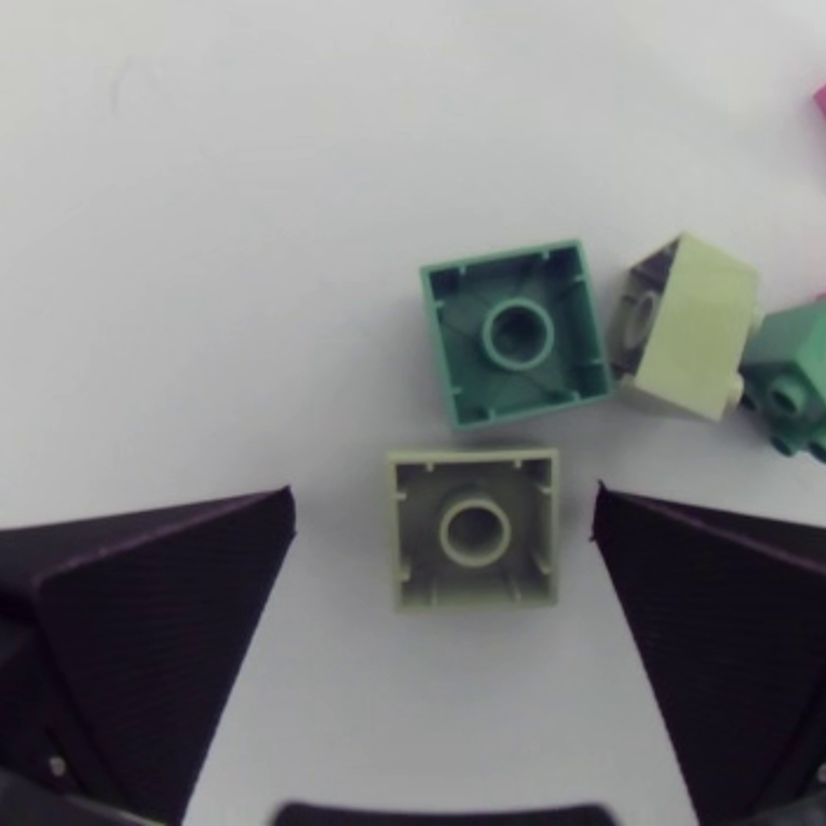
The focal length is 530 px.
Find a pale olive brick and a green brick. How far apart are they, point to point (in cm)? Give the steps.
Pale olive brick: pixel (475, 526), depth ≈ 10.1 cm
Green brick: pixel (519, 334), depth ≈ 10.2 cm
Difference in the image plane ≈ 3.9 cm
Depth difference = 10.2 - 10.1 = 0.1 cm
Total distance = sqrt(difference in the image plane^2 + depth difference^2) = sqrt(3.9^2 + 0.1^2) = 3.9 cm
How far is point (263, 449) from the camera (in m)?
0.12
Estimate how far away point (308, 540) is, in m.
0.12
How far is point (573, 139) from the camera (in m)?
0.12
